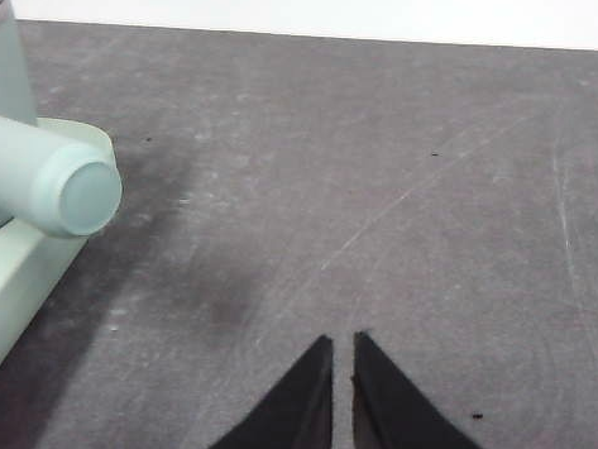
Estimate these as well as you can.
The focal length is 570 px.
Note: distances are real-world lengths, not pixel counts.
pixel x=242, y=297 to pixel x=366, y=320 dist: 2.6 inches
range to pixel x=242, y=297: 12.1 inches
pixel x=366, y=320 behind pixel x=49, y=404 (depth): 1.6 inches
